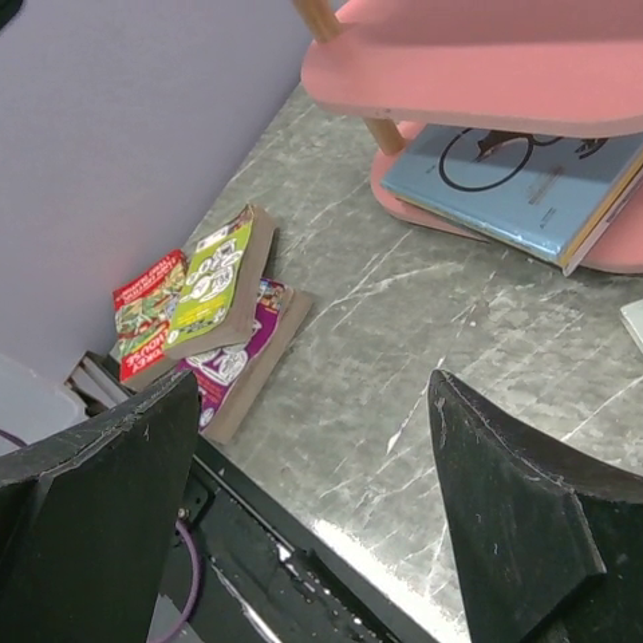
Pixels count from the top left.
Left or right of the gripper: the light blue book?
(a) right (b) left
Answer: a
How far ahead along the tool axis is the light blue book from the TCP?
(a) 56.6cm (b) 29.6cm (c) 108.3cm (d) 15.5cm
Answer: b
